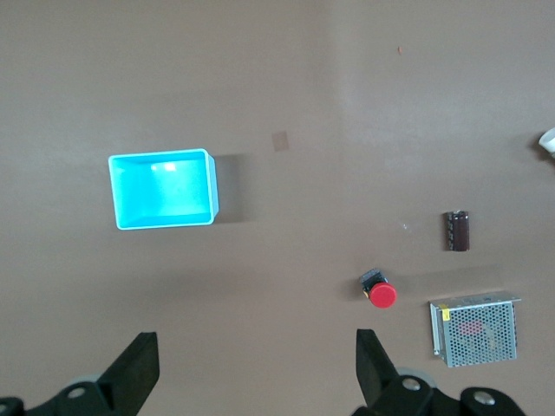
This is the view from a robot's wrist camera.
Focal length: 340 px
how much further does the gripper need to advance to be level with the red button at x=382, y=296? 30.9 centimeters
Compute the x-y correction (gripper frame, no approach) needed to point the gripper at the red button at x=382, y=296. 15.7 centimeters right, then 8.7 centimeters down
